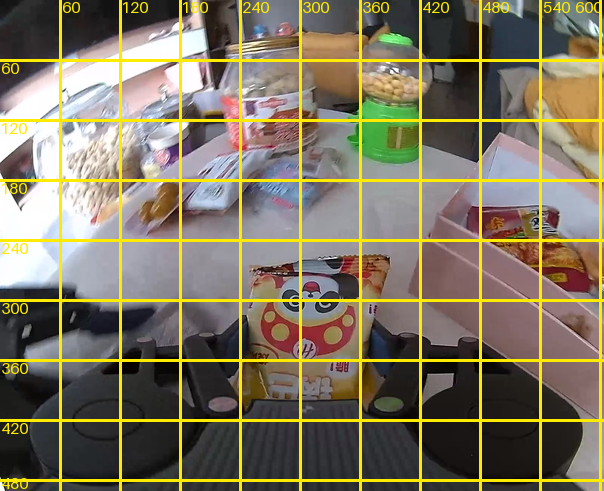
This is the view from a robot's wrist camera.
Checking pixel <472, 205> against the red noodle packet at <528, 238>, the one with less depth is the red noodle packet at <528, 238>.
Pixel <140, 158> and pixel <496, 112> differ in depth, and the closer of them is pixel <140, 158>.
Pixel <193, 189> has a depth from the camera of 24.8 cm.
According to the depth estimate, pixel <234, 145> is 32.4 cm from the camera.
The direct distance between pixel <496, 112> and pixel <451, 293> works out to 140.1 cm.
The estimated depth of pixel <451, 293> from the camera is 15.3 cm.
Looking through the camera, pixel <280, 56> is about 25.1 cm away.
